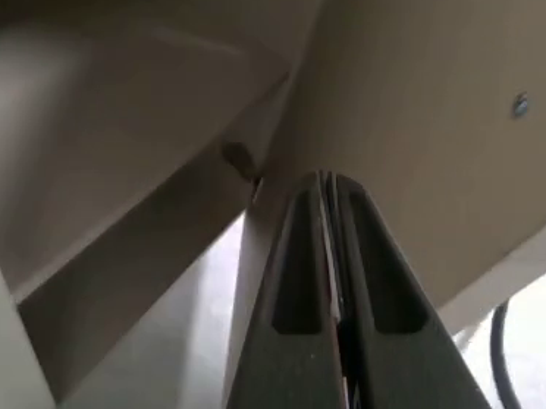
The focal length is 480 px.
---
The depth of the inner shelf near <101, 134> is 16 inches.
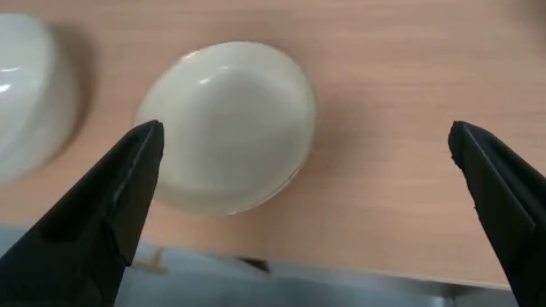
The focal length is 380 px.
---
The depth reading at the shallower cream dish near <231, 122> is 12 inches.
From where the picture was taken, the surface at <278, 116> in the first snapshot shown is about 24 inches away.
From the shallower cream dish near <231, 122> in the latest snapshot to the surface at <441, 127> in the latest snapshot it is 6 inches.
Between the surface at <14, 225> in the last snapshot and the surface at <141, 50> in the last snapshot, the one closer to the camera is the surface at <14, 225> in the last snapshot.
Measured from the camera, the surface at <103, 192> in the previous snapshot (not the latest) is 15 inches away.
